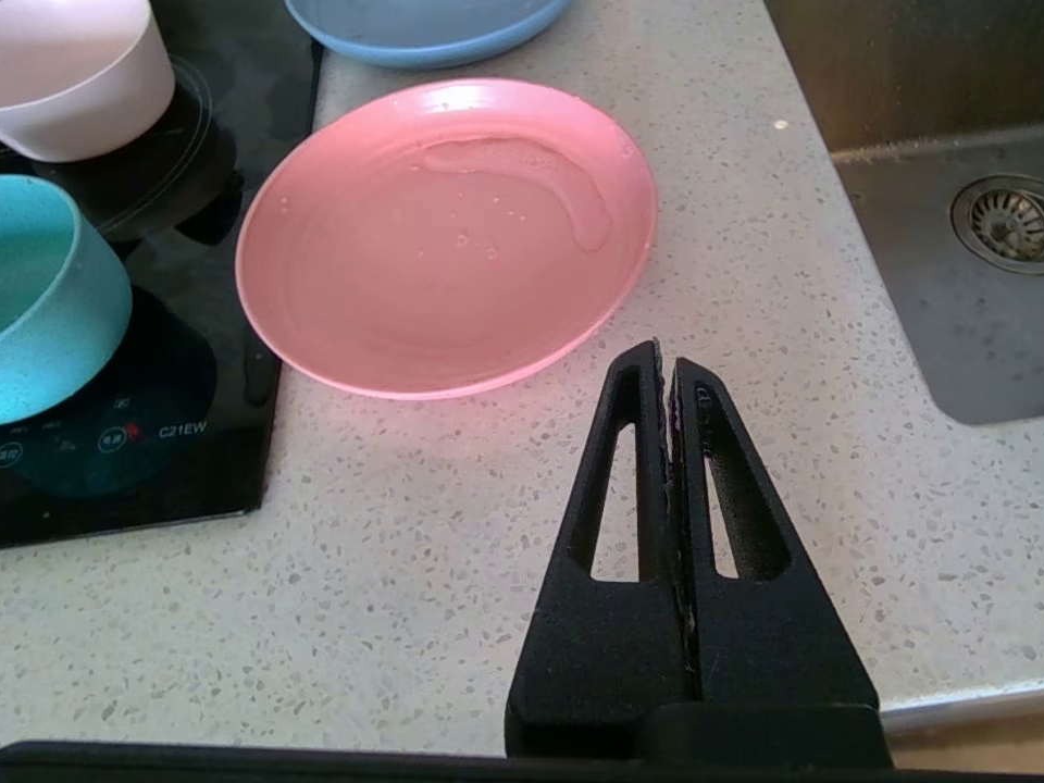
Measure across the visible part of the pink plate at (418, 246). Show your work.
Actual size: about 19.8 cm
Endpoints: (240, 298), (652, 180)
Size in the image = sqrt((652 - 240)^2 + (298 - 180)^2) = 429 px
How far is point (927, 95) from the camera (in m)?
0.64
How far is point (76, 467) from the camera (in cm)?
31.4
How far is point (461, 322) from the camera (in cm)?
33.7
